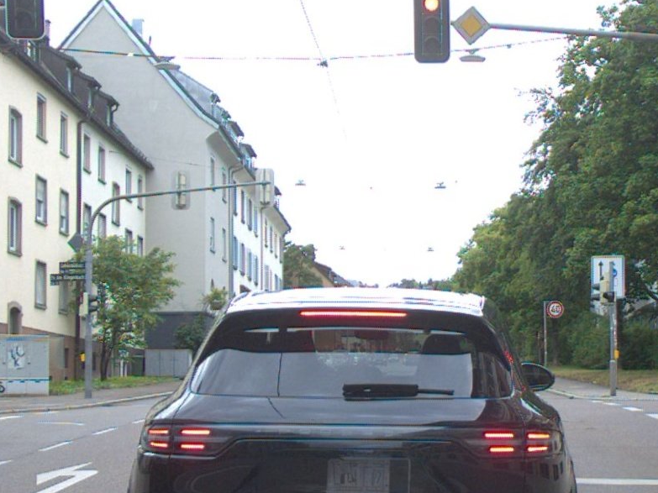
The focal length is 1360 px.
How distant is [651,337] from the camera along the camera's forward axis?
60476 millimetres

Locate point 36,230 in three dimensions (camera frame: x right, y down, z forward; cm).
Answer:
(-1031, -50, 4935)

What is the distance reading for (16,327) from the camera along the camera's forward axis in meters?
47.3

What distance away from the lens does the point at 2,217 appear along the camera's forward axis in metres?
45.3

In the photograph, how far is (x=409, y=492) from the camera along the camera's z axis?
5.23 metres

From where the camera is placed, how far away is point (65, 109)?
53759mm

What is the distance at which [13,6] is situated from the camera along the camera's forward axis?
19.6m

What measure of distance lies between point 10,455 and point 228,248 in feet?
194

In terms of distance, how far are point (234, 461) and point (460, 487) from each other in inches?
34.8

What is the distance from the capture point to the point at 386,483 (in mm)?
5296

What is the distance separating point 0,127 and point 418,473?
138 ft

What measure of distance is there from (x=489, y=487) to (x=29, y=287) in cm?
4440

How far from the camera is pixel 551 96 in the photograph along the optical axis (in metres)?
54.6

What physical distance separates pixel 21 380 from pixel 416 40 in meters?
23.1

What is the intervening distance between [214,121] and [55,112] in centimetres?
1795

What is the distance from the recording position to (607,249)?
42.9 metres

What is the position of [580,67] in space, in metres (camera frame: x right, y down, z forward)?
(8.33, -5.66, 44.72)

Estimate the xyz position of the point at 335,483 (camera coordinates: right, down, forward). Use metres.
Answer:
(0.03, 0.88, 5.29)
